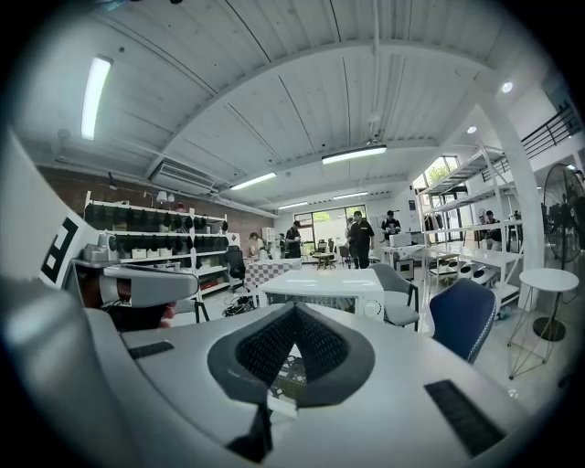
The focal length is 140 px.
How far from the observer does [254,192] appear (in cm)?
441.2

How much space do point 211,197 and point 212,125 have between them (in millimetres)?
2304

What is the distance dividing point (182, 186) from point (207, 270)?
2.051 metres

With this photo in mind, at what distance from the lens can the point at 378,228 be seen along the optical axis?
4917 mm

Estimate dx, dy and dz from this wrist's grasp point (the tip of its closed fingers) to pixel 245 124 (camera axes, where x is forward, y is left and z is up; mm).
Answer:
(1641, 766, 1761)

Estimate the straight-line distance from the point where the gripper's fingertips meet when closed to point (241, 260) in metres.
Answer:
3.661

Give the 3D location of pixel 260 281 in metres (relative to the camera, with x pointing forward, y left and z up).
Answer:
(2.094, 0.542, -0.737)

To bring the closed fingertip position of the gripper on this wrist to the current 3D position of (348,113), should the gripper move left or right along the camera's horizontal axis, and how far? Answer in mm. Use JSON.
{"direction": "right", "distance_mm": 832}

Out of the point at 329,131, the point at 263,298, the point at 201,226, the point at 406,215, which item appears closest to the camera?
the point at 263,298

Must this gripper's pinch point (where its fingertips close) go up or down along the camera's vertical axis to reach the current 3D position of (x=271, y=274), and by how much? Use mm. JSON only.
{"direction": "down", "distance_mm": 558}

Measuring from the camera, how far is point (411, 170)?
3.270m

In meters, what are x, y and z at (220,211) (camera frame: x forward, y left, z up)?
(3.933, 2.295, 0.710)

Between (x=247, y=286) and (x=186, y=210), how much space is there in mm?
2116

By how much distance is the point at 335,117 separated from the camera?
1741 mm

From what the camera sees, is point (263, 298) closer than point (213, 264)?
Yes

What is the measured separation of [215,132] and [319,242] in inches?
179.29

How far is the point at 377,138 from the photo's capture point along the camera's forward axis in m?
2.143

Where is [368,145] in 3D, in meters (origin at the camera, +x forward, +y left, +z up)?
(1.959, -1.255, 1.518)

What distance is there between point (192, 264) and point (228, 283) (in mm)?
1113

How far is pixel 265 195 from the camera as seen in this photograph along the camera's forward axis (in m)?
4.774

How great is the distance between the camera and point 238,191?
4.121 meters

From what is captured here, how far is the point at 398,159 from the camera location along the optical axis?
2808mm

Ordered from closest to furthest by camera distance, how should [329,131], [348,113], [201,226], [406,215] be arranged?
[348,113] < [329,131] < [201,226] < [406,215]

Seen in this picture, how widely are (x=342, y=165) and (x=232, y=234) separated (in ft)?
11.315

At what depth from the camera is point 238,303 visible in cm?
211.1

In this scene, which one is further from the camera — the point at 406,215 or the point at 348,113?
the point at 406,215

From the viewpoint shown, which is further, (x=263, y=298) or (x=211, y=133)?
(x=211, y=133)
